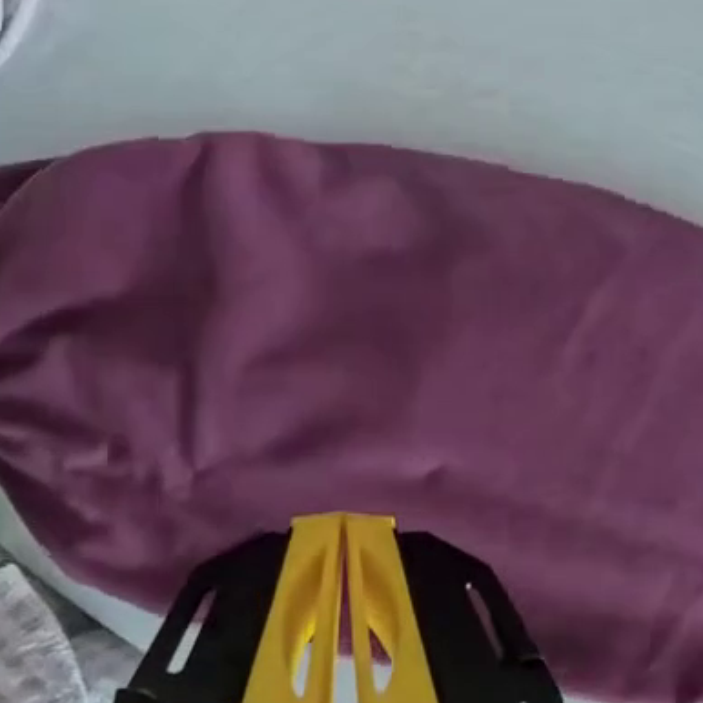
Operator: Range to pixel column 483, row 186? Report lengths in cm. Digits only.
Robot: 17
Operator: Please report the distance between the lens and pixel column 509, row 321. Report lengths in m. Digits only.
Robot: 0.16
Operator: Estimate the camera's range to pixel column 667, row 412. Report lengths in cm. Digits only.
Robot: 15
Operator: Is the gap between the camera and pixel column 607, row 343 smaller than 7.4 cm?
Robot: no
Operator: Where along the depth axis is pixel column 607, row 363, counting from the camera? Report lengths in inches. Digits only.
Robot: 6
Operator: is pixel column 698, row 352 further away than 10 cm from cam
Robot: yes
